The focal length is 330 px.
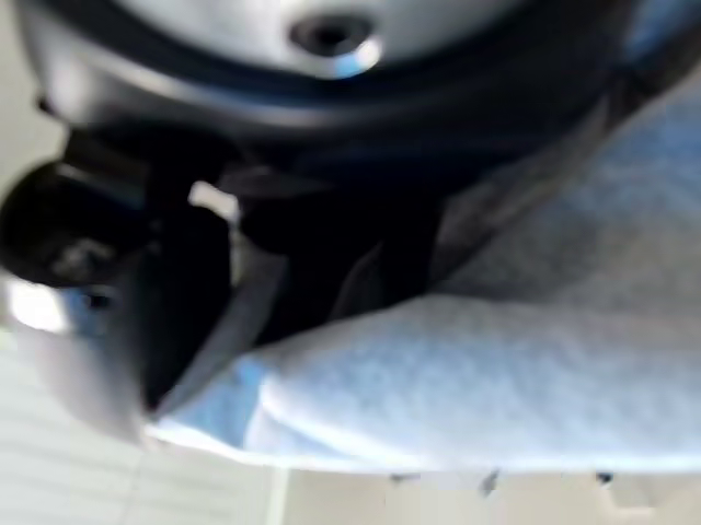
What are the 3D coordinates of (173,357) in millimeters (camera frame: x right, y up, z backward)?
(-35, -17, -67)

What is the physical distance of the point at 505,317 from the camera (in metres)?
0.06

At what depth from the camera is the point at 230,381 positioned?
2.44 inches

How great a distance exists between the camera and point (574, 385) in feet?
0.16

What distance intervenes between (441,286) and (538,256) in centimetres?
1.8

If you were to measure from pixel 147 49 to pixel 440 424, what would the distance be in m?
0.07

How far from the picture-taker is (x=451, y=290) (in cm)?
6.5

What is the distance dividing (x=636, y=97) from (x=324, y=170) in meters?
0.06

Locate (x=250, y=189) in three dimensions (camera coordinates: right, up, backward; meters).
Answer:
(-0.019, 0.016, -0.064)

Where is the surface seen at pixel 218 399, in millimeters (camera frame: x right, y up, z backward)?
(-24, -23, -61)

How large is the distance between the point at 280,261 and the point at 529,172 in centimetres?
5.3

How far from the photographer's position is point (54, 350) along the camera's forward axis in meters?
0.06

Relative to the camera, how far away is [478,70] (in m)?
0.05

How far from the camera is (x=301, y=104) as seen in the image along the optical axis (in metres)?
0.05

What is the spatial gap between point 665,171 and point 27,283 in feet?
0.35

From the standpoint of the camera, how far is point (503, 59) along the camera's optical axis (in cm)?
5.0

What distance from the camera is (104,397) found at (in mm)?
64

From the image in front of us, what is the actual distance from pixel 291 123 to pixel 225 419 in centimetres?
5.4
